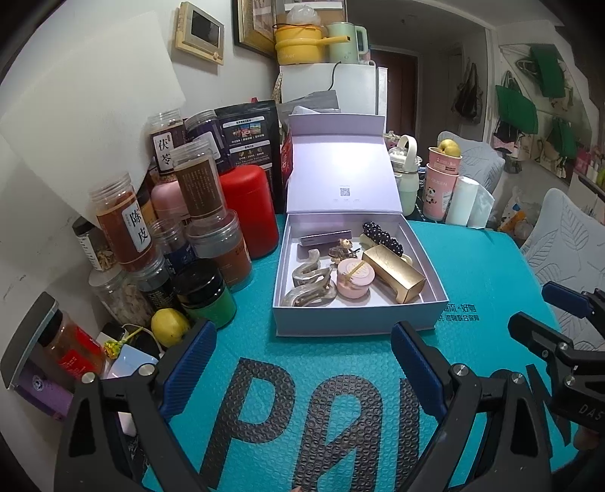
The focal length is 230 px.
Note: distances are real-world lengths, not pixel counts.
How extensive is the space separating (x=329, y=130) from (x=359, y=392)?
1.701 ft

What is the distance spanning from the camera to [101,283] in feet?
0.758

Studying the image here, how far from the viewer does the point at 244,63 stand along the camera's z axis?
650 millimetres

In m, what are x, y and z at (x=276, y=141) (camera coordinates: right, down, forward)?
(-0.051, -0.239, 0.442)

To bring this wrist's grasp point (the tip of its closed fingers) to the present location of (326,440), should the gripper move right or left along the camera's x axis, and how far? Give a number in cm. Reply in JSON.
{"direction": "right", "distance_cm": 2.6}

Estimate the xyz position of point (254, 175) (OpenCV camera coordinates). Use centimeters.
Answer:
(-7.5, -12.9, 35.0)

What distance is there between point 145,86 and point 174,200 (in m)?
0.216

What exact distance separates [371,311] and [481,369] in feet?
0.614

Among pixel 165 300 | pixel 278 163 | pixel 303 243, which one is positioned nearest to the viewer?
pixel 165 300

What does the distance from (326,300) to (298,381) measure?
126 millimetres

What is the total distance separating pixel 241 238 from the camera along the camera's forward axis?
33.9cm

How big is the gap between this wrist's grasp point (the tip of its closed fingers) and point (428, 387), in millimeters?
81

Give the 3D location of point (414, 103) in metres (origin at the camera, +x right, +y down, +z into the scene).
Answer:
(1.850, -2.476, 2.848)

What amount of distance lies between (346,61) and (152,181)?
1.003 meters

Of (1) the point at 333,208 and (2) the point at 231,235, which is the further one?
(1) the point at 333,208

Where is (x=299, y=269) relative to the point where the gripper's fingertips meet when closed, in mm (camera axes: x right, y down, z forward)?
(-2, -16, 204)

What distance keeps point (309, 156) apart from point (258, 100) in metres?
0.641

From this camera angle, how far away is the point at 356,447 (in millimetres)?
172

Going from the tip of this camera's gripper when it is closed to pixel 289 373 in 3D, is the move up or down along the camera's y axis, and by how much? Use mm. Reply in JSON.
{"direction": "down", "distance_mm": 103}

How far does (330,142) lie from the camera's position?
482 millimetres

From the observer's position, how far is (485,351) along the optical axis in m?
0.232

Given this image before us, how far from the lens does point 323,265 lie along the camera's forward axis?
0.392m

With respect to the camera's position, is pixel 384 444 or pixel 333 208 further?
pixel 333 208

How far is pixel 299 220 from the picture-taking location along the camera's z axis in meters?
0.433

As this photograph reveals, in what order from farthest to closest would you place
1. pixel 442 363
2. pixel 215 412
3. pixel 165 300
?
pixel 165 300 > pixel 215 412 > pixel 442 363

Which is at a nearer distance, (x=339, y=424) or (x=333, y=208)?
(x=339, y=424)

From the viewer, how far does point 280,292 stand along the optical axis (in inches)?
11.91
